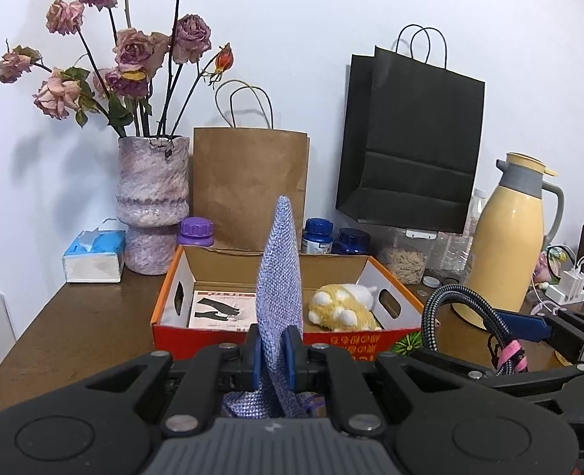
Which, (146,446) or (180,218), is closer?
(146,446)

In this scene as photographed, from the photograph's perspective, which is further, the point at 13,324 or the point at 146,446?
the point at 13,324

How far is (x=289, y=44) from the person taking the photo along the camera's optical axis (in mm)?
528

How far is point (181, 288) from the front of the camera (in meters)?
0.406

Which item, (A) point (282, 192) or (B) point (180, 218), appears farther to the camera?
(A) point (282, 192)

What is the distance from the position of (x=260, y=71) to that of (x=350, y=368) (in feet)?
1.909

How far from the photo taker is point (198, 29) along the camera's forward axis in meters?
0.340

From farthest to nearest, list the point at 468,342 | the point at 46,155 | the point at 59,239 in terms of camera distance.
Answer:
the point at 59,239 > the point at 46,155 > the point at 468,342

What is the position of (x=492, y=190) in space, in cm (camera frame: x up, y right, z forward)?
(13.2, 54.1, 70.9)

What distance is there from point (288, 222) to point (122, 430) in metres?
0.127

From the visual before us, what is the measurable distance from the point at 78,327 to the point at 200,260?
223 millimetres

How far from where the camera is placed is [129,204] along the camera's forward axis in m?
0.455

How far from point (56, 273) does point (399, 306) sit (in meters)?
0.727

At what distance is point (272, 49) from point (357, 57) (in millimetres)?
164

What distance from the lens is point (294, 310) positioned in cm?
14.2

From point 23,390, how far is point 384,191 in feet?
1.989

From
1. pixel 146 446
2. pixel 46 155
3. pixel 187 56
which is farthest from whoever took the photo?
pixel 46 155

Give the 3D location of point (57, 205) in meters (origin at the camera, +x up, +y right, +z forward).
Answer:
(0.077, -0.505, 0.537)

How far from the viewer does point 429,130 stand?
520 mm

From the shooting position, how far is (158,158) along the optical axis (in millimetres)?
442

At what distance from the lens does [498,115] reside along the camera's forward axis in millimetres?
647

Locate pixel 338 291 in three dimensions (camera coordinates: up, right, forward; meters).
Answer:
(-0.074, 0.064, 0.420)

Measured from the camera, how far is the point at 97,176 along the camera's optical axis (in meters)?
0.540
